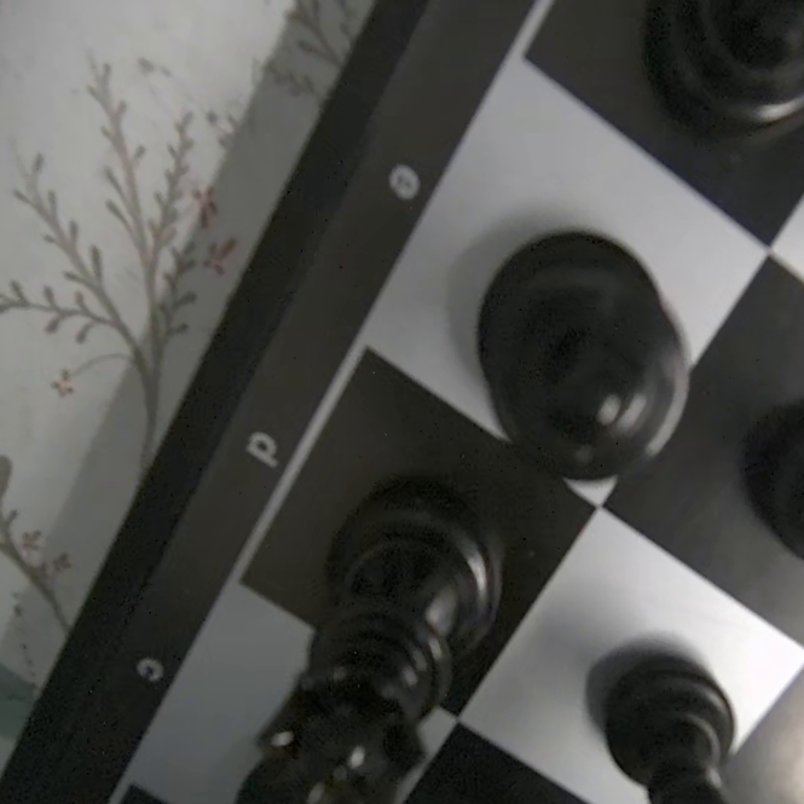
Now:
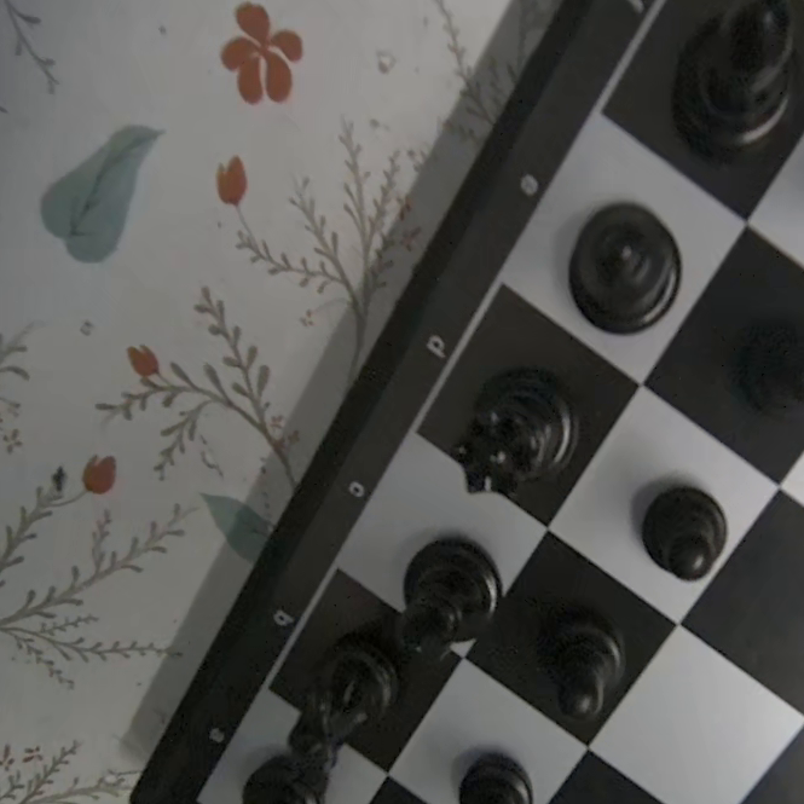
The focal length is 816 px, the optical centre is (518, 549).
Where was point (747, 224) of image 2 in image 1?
[770, 251]
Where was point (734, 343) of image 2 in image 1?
[747, 442]
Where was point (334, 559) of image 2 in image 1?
[124, 771]
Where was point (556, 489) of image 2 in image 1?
[470, 664]
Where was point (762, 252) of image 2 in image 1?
[793, 297]
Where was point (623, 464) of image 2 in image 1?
[572, 624]
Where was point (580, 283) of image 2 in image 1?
[501, 365]
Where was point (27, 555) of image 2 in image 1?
out of view
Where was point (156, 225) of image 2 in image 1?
out of view
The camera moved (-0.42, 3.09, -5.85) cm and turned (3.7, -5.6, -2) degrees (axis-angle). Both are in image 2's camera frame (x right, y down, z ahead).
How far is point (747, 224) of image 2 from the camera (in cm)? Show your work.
Same point in image 1: (770, 251)
Lens distortion: small, but non-square pixels can throw off triangulation
Depth: about 14.4 cm
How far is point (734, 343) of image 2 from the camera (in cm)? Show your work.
Same point in image 1: (747, 442)
Lens distortion: small, but non-square pixels can throw off triangulation
Depth: about 14.9 cm
